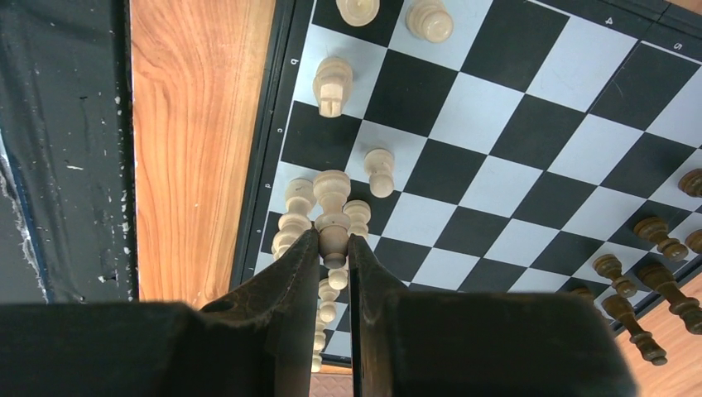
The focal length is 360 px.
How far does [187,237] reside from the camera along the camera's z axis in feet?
0.824

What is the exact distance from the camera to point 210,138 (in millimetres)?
206

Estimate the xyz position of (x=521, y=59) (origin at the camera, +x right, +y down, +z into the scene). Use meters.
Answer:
(0.080, -0.063, 0.162)

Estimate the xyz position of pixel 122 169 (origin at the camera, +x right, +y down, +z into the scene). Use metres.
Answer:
(-0.139, -0.016, 0.218)

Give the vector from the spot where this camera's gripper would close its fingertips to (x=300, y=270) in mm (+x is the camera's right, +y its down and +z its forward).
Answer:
(-7, 3, -51)

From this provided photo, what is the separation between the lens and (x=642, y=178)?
20.1 centimetres

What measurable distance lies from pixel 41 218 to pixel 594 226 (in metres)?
0.364

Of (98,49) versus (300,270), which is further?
(98,49)

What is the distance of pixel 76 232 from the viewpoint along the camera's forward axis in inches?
9.71

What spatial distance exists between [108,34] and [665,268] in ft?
1.199

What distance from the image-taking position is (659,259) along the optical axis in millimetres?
242

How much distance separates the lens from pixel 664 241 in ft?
0.676

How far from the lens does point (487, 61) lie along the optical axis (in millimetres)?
162

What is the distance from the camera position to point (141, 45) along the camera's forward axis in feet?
0.573

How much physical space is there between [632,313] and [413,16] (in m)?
0.262

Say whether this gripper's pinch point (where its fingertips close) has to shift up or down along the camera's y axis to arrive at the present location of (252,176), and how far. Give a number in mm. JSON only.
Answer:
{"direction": "up", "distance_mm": 29}

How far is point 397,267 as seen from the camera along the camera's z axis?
24.1 cm

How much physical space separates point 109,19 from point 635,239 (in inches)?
12.87

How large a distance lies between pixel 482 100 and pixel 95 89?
201 mm

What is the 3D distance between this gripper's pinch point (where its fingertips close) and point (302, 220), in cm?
3.6

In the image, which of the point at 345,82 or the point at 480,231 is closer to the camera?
the point at 345,82

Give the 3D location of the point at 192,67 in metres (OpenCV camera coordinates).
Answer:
(-0.080, -0.066, 0.182)

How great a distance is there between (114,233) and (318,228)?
0.608ft

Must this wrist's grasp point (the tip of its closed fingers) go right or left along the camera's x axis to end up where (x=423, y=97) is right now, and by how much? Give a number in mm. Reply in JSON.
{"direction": "right", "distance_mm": 43}

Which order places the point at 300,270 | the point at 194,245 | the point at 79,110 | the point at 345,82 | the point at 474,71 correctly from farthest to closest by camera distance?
the point at 194,245 → the point at 79,110 → the point at 474,71 → the point at 345,82 → the point at 300,270

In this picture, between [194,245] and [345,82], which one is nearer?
[345,82]

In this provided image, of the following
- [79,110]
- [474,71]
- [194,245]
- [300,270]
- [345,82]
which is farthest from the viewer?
[194,245]
